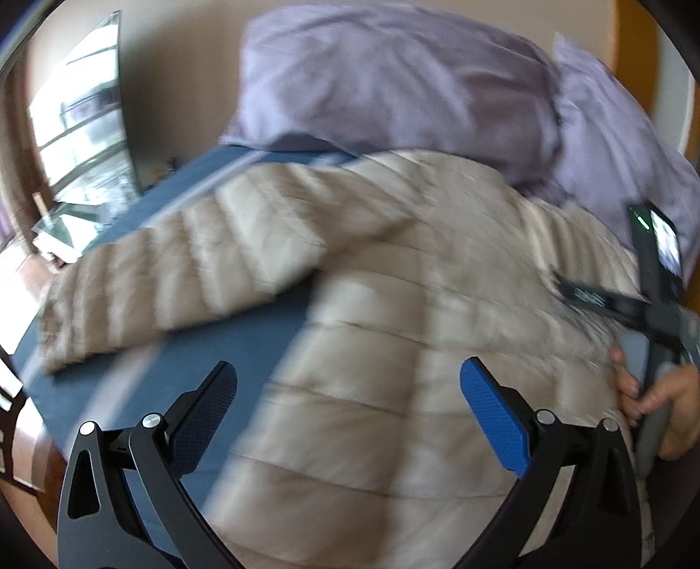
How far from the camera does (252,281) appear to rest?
181 millimetres

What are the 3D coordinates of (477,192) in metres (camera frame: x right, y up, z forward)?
(0.157, 0.114, 0.292)

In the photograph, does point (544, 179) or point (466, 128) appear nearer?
point (466, 128)

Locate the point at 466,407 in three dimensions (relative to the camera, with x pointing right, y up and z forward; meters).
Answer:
(0.062, -0.065, 0.124)

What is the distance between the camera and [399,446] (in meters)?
0.112

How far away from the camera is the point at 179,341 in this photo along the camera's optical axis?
161mm

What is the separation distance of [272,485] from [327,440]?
0.034 metres

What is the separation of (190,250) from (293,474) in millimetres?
197

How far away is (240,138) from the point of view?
16.02 inches

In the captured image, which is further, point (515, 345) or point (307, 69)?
point (307, 69)

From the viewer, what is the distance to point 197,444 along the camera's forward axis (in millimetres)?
67

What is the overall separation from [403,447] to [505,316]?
0.117m

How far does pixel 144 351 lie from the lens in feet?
0.491

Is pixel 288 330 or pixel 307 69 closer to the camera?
pixel 288 330

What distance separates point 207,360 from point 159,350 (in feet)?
0.140

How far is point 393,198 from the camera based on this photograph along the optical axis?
26.7 centimetres

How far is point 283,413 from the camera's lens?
0.394ft
